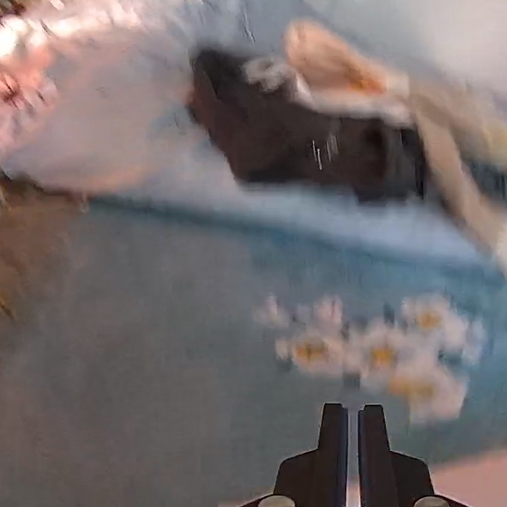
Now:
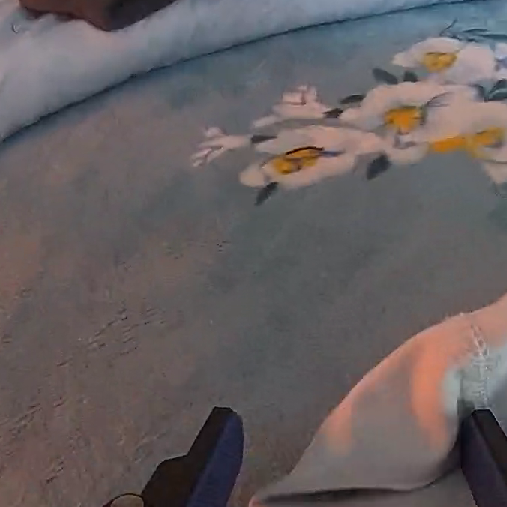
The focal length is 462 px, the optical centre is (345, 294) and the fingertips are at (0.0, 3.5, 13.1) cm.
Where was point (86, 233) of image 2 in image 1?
[172, 327]
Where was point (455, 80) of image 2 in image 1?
[429, 343]
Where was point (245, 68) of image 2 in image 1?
[309, 263]
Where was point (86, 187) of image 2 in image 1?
[182, 292]
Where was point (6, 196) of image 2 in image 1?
[125, 258]
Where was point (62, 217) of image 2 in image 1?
[160, 303]
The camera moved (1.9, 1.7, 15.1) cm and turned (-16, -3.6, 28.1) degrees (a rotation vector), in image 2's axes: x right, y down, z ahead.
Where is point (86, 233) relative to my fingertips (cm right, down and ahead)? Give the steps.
Same point in image 1: (172, 327)
Lens distortion: too large to triangulate
Depth ≈ 19.9 cm
Right of the camera ≈ -12.6 cm
Down from the camera ≈ -3.0 cm
Offset = (right, down, depth) - fingertips = (-12.6, -3.0, 19.9) - (0.0, 3.5, 13.1) = (-12.6, -6.5, 6.8) cm
Is that point where the fingertips would close? no
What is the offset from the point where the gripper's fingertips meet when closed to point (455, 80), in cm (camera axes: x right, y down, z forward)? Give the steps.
Same point in image 1: (429, 343)
Lens distortion: too large to triangulate
Depth ≈ 26.4 cm
Right of the camera ≈ 7.0 cm
Down from the camera ≈ -13.5 cm
Offset = (right, down, depth) - fingertips = (7.0, -13.5, 26.4) - (0.0, 3.5, 13.1) = (7.0, -17.0, 13.3) cm
Is that point where the fingertips would close? no
